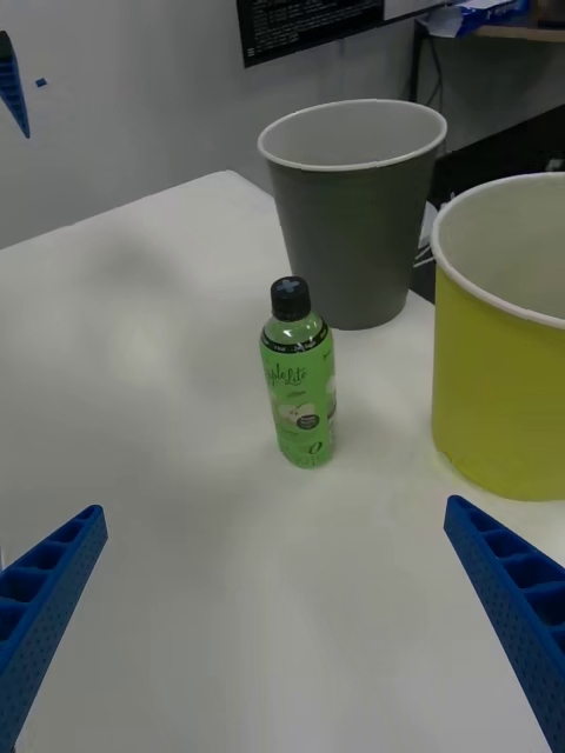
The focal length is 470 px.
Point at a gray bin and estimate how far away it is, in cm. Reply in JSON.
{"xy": [350, 206], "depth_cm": 47.9}
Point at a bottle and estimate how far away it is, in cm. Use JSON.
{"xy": [298, 373], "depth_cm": 38.0}
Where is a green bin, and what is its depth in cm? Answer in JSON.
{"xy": [506, 340], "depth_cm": 29.4}
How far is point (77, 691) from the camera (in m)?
0.355
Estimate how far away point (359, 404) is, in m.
0.535
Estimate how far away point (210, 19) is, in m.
1.563
